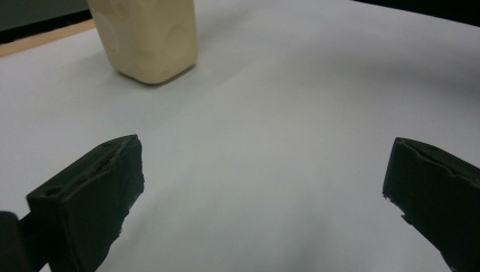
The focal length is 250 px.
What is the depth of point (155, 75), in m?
0.25
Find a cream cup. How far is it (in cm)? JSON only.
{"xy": [148, 36], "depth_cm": 22.6}
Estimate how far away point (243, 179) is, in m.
0.18
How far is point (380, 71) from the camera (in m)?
0.31
